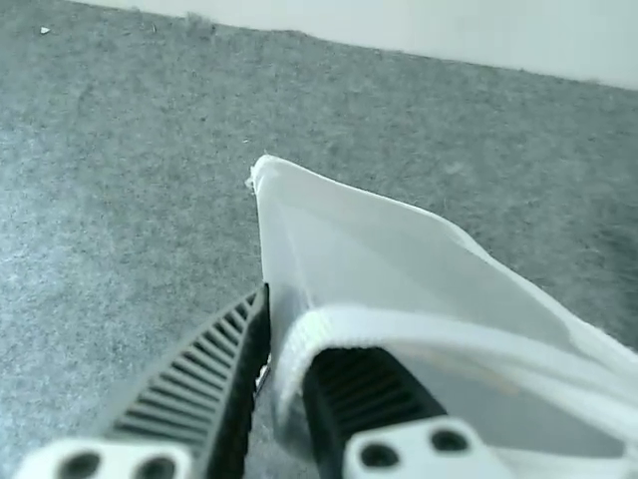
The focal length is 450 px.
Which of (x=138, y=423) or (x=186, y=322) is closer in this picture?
(x=138, y=423)

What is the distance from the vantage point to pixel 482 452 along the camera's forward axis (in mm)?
70

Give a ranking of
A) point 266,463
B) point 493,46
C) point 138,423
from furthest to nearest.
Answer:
point 493,46, point 266,463, point 138,423

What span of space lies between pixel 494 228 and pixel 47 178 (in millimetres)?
348

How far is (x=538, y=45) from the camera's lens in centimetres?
42.2

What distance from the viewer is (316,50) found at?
0.414 metres

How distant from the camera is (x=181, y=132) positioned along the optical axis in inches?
14.72

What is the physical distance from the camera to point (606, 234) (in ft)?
1.117

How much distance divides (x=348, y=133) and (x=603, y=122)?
0.219 m

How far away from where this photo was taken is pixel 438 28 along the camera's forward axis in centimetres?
42.8

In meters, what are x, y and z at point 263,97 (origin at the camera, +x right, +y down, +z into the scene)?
(-0.048, -0.127, 0.391)

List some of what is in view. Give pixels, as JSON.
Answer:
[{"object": "pouch", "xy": [399, 259]}]

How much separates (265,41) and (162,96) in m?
0.108

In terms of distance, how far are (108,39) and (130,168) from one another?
0.145 meters

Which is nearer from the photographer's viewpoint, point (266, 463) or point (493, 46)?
point (266, 463)

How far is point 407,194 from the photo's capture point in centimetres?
35.2

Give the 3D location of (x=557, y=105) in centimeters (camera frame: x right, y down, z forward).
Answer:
(20.7, -12.0, 39.3)

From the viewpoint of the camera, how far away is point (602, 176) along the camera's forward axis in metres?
0.363
